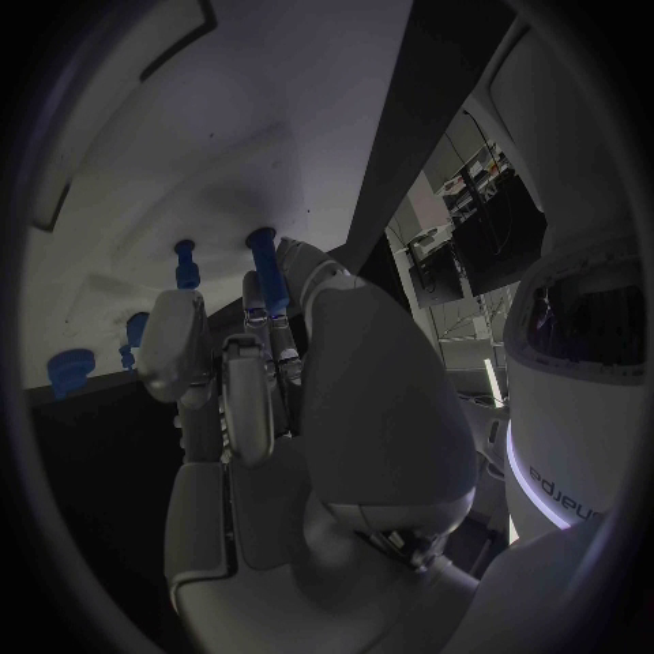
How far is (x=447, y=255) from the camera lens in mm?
1186

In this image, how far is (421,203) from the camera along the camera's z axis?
1150 mm

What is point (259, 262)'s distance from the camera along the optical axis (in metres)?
0.109

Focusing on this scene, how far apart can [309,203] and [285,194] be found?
0.099ft

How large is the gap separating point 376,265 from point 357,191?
3.924 ft

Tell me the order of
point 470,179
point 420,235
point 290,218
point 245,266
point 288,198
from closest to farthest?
point 288,198 < point 290,218 < point 245,266 < point 470,179 < point 420,235

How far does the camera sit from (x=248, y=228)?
104 millimetres

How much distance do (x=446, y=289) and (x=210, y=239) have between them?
159.6 cm

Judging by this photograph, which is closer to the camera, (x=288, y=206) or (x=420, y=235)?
(x=288, y=206)

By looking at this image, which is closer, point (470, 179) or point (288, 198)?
point (288, 198)

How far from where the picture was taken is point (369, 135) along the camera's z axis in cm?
8.4

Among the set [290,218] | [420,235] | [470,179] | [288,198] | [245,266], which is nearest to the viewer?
[288,198]

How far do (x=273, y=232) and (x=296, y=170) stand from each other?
4.3 centimetres

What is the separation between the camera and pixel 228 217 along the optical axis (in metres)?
0.086

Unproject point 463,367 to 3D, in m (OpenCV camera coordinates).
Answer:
(2.695, 0.620, 2.863)

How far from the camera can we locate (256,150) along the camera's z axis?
6.2 cm

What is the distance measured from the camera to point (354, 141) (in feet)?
0.276

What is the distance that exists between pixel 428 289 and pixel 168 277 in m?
1.717

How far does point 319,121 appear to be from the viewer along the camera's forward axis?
6.5 centimetres

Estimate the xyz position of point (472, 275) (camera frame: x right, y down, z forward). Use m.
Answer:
(0.887, -0.240, 0.862)

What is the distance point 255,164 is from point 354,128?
0.055 meters

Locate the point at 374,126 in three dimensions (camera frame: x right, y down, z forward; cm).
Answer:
(2.9, -9.0, 7.8)

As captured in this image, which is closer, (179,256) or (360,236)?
(179,256)
